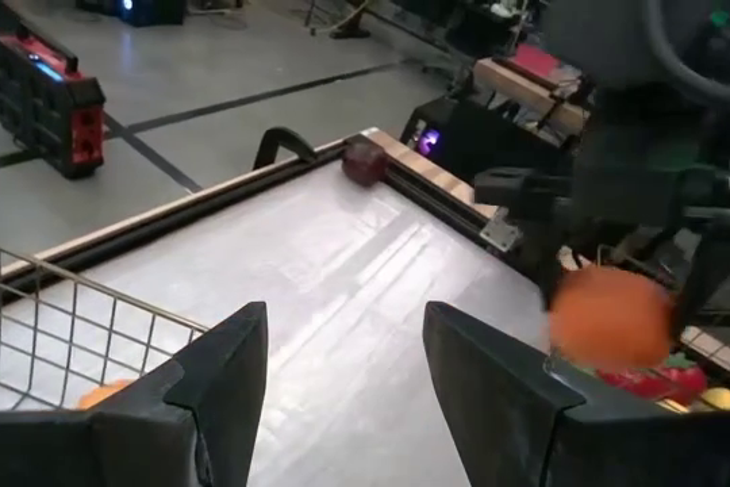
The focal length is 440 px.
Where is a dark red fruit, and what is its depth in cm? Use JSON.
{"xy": [365, 160], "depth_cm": 72.5}
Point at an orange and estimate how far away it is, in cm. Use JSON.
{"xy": [609, 317], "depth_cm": 28.6}
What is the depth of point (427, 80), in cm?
433.5
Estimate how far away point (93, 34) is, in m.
2.834
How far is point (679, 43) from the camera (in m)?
0.183
